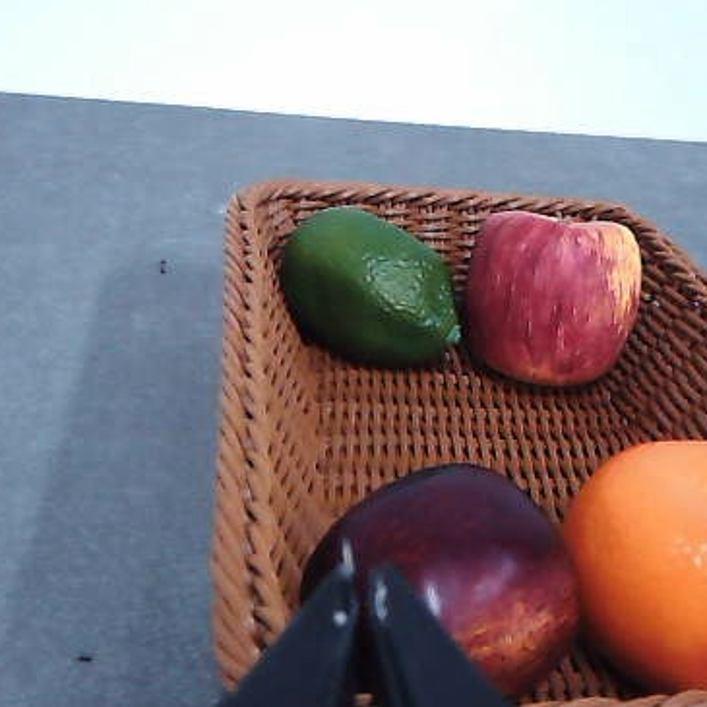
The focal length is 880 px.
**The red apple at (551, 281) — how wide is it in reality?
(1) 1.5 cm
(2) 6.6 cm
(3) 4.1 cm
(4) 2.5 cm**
(2)

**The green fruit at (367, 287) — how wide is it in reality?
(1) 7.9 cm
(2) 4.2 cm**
(1)

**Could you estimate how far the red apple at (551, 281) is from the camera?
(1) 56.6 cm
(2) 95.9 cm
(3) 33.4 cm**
(3)

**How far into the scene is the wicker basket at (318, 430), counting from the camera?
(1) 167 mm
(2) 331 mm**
(2)

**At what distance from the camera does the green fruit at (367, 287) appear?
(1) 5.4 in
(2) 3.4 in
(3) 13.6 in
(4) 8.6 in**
(3)

